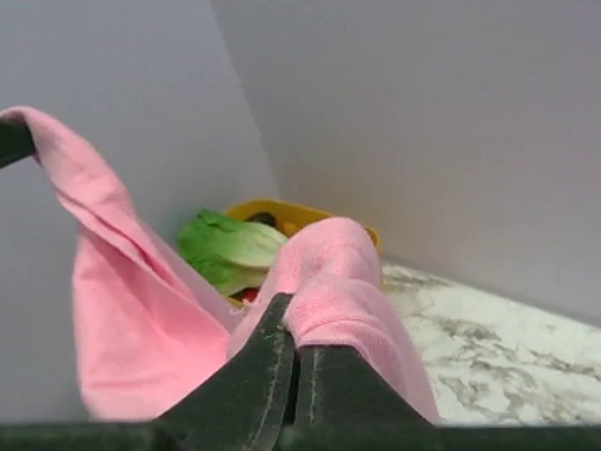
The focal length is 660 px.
The z-distance from the camera to pixel (486, 319) is 90 cm.
Between pixel (139, 24) and pixel (486, 319), the distance is 64 cm.
Between pixel (471, 114) and pixel (139, 24), the greater distance from the camera belongs to pixel (139, 24).
Pixel (62, 65) appears at a camera distance of 86 cm.
From the lens, pixel (324, 418) is about 8 cm away.
The distance between the lens and pixel (466, 364) is 84 cm.
In this image, the depth of pixel (533, 212) is roughly 80 cm.
